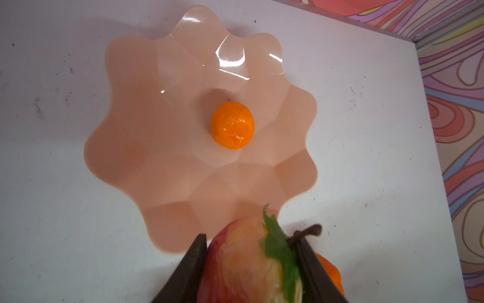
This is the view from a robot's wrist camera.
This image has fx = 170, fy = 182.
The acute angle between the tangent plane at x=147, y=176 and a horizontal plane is 42°.
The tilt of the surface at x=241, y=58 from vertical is 41°.
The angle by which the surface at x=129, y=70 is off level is 44°.
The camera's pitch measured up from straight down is 22°.
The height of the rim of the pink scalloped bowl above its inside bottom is 59 millimetres.
